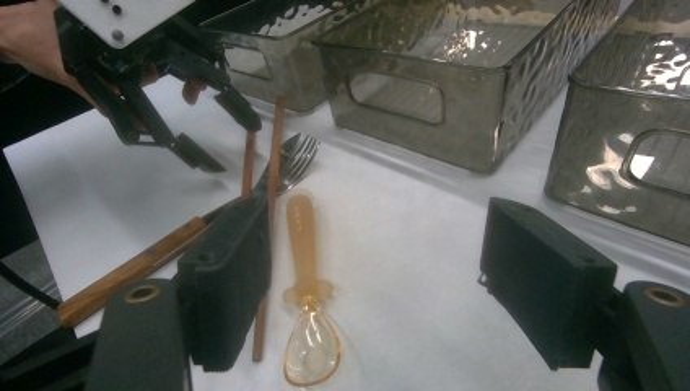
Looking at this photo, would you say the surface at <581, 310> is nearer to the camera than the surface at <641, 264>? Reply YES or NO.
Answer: YES
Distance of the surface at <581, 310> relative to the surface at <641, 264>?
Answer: I'd say 0.146 m.
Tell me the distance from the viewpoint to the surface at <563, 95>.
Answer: I'd say 0.289 m.
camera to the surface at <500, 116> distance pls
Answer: About 0.210 m.
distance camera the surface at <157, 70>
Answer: It's 0.265 m away.
